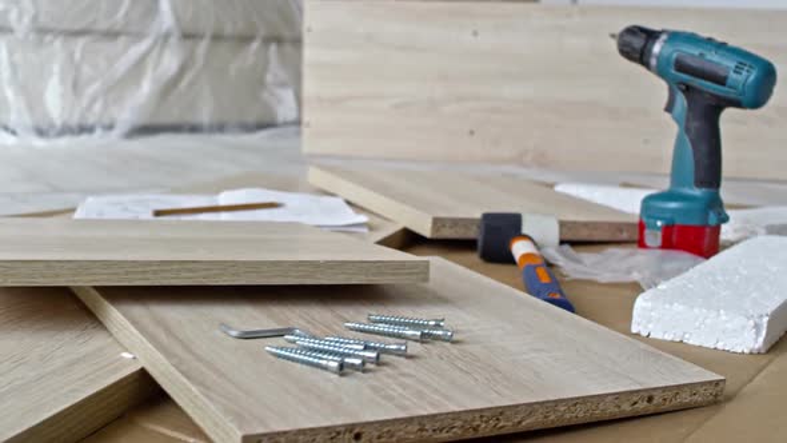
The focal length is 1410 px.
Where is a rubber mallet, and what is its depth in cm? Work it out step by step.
Location: (520, 252)
Edge pixels: (482, 215), (570, 311)
Size in pixels = √((570 - 482)² + (311 - 215)²) = 130 px
True size ≈ 13.1 cm
Depth = focal length × true size / size in pixels = 1410 × 13.1 / 130 = 142.1 cm
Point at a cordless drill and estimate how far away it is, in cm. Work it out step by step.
Location: (698, 130)
Edge pixels: (684, 250), (700, 36)
Size in pixels = √((700 - 684)² + (250 - 36)²) = 215 px
True size ≈ 21.8 cm
Depth = focal length × true size / size in pixels = 1410 × 21.8 / 215 = 143.0 cm
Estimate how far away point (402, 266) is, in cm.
116.5
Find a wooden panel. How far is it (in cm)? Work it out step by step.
Location: (468, 202)
Edge pixels: (308, 178), (634, 223)
Size in pixels = √((634 - 308)² + (223 - 178)²) = 329 px
True size ≈ 37.3 cm
Depth = focal length × true size / size in pixels = 1410 × 37.3 / 329 = 159.9 cm
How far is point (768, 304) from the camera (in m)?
1.18
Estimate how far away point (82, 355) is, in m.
1.07
